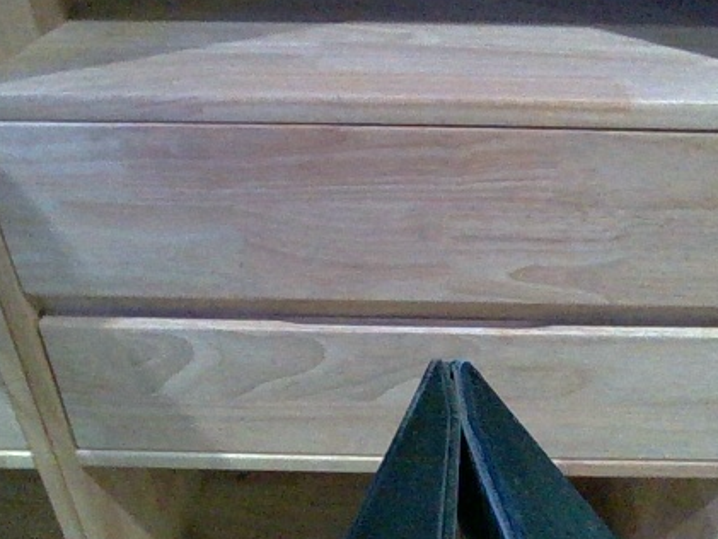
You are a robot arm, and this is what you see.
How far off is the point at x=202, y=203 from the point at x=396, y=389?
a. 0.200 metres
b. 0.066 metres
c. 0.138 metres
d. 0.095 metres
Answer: a. 0.200 metres
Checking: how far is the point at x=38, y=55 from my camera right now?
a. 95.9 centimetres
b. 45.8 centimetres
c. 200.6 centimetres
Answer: b. 45.8 centimetres
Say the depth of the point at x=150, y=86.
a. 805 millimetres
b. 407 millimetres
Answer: b. 407 millimetres
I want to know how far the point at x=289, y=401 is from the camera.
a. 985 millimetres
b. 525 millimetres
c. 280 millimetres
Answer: b. 525 millimetres
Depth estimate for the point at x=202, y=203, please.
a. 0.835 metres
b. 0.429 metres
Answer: b. 0.429 metres
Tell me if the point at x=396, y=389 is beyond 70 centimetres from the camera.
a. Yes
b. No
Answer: b. No
